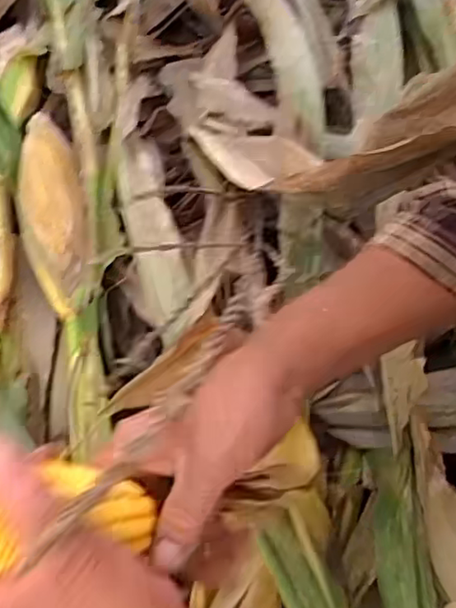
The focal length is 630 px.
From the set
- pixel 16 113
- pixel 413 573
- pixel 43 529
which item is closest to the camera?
pixel 43 529

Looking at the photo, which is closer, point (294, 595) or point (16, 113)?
point (294, 595)

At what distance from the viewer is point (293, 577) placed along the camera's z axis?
0.44m

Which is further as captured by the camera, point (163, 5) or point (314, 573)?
point (163, 5)

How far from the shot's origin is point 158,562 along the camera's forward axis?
0.28 m

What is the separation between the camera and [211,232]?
504mm

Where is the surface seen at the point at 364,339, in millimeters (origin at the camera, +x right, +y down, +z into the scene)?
(71, 18, 329)

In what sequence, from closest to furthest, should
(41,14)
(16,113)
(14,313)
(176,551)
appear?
1. (176,551)
2. (14,313)
3. (16,113)
4. (41,14)

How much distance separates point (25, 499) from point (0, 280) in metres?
0.41

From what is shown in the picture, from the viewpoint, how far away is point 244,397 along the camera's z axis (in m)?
0.30

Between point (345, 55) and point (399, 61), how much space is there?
70 mm

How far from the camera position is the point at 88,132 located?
693 millimetres

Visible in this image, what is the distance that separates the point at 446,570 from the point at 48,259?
0.41m

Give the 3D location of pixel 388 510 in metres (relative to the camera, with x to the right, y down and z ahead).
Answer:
(0.110, 0.141, 0.433)

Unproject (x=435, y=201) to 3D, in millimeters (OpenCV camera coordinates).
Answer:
(112, -55, 338)

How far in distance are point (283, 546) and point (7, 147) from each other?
0.49 metres

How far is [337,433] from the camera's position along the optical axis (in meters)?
0.52

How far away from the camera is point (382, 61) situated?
0.81 m

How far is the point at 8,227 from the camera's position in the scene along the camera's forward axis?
0.63 metres

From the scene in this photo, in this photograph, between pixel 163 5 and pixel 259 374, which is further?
pixel 163 5

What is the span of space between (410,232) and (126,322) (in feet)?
1.10

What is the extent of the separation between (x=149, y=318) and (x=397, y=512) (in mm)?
269

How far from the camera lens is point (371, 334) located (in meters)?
0.33
